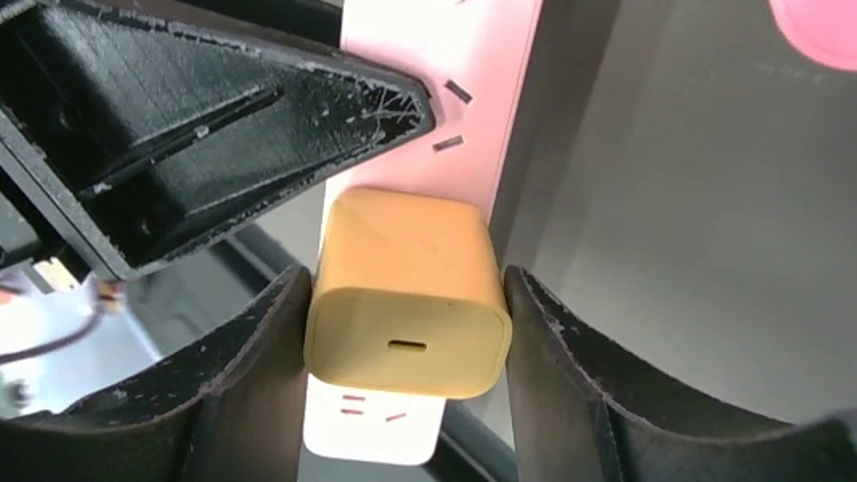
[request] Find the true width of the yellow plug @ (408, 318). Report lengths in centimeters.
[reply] 3.8
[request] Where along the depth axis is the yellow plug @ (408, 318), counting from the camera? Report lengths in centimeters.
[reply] 12.5
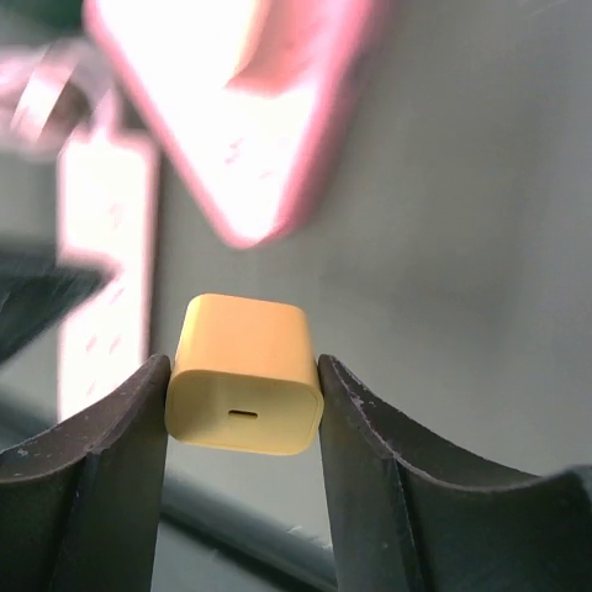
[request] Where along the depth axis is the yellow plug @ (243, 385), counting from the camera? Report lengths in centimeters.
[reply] 12.6
